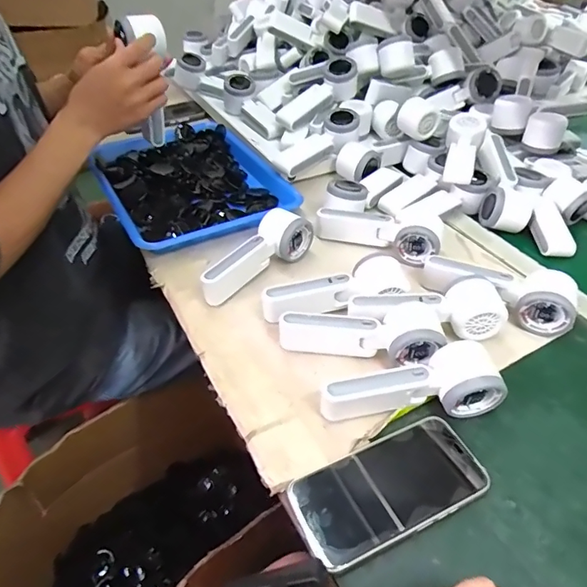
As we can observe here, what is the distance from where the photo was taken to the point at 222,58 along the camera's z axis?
100.0 cm

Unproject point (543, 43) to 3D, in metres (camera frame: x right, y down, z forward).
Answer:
(0.551, -0.551, 1.002)

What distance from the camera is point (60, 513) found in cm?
83.6

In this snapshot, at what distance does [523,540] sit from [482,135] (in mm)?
590

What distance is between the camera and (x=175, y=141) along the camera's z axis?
84.7cm

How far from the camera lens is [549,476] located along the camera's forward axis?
1.323 ft

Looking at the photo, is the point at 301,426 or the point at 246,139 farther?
the point at 246,139

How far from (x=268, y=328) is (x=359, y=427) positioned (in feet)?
0.523

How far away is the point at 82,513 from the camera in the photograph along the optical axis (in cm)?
87.6

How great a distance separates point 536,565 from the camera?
0.351 m

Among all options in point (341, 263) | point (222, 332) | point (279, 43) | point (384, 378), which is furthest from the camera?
point (279, 43)

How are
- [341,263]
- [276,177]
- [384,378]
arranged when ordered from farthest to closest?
1. [276,177]
2. [341,263]
3. [384,378]

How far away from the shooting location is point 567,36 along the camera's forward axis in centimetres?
99.5

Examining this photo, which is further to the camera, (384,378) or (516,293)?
(516,293)

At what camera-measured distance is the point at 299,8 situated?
1037 mm

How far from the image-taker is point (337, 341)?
0.481 m

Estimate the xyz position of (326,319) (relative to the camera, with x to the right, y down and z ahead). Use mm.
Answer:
(34, 26, 474)

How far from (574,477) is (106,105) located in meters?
0.628

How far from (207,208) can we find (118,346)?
0.248 meters

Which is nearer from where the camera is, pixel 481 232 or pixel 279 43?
pixel 481 232

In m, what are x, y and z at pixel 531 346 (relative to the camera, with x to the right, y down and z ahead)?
(0.266, 0.059, 0.514)

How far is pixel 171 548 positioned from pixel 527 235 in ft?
2.720

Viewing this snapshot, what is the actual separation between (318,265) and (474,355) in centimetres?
25.3
